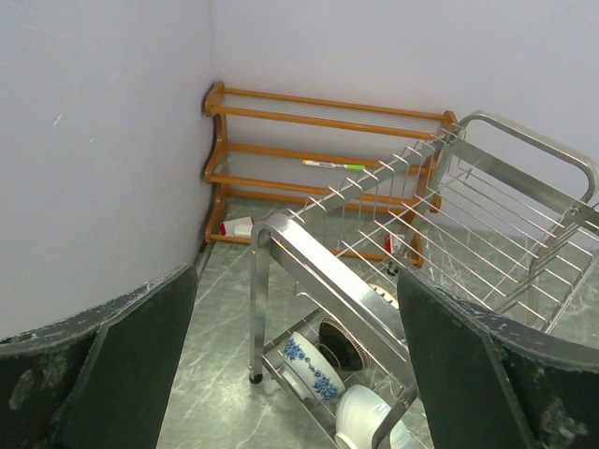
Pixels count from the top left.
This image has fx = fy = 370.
the blue-and-white bowl at 314,368 vs the brown wooden slatted rack at 309,168 nearer camera: The blue-and-white bowl.
the white bowl at 370,415 vs pixel 208,50 nearer camera: The white bowl at 370,415.
pixel 545,118 vs pixel 84,377 nearer camera: Pixel 84,377.
Euclidean distance the blue-and-white bowl at 314,368 to the white bowl at 370,415: 95 mm.
